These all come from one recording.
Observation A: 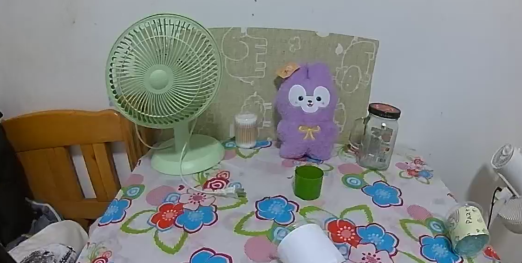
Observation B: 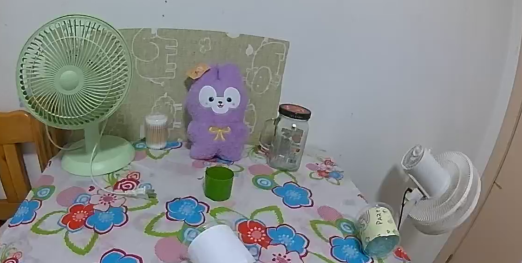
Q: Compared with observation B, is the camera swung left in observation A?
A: yes
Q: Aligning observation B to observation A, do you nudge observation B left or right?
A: right
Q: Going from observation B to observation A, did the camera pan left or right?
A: left
